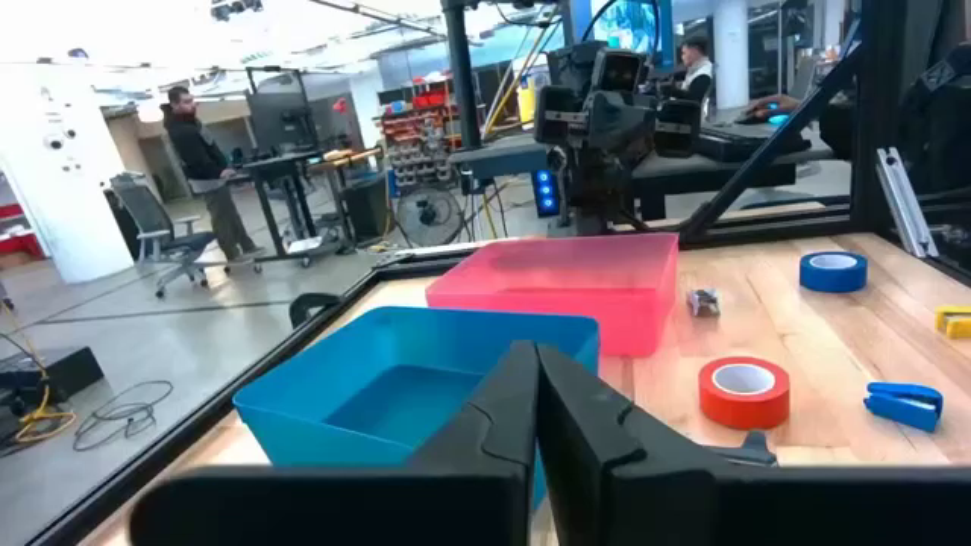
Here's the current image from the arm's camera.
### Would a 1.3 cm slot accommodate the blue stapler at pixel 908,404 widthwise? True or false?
false

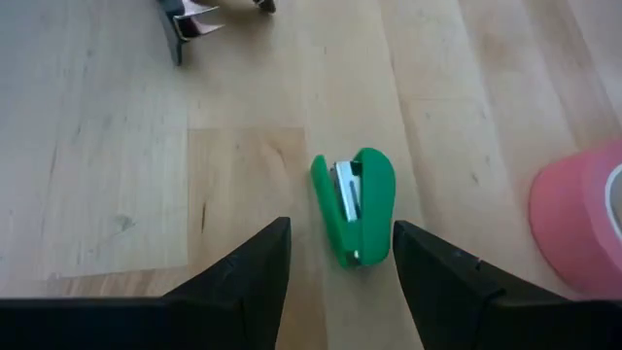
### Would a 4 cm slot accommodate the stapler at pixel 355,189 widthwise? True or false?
true

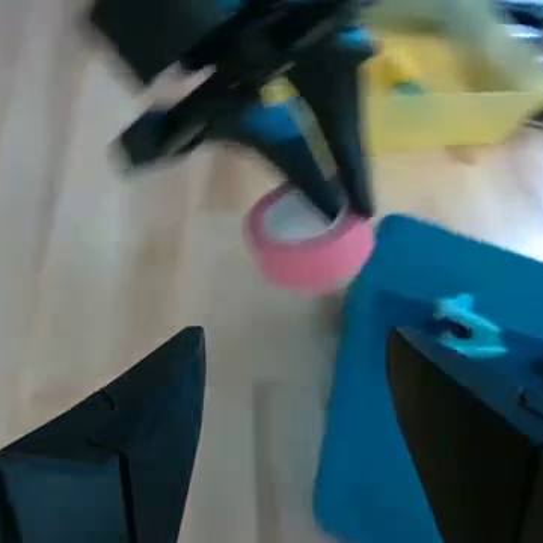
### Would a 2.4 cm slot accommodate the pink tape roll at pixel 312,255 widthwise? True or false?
false

